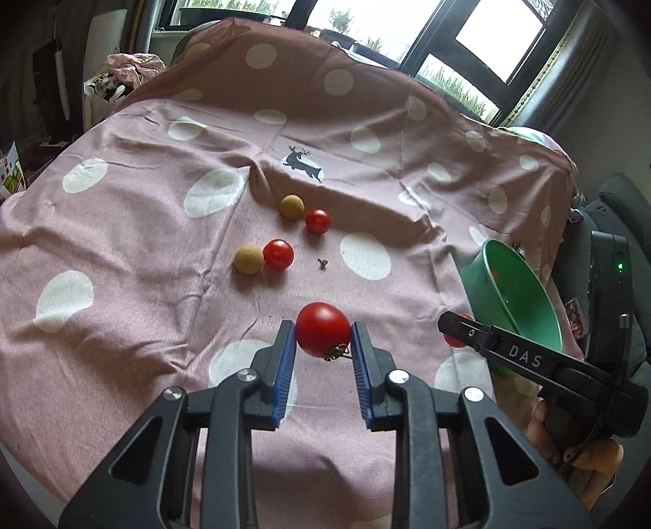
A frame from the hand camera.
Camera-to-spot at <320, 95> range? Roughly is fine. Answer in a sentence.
The depth is 0.45 m.
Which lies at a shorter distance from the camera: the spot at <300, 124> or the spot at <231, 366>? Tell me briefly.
The spot at <231, 366>.
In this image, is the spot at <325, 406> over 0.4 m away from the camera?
no
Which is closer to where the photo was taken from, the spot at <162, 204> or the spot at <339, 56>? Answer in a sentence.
The closer one is the spot at <162, 204>.
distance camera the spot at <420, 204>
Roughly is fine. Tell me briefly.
Approximately 0.36 m.
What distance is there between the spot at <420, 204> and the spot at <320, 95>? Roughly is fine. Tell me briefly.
Around 0.33 m, point to point.
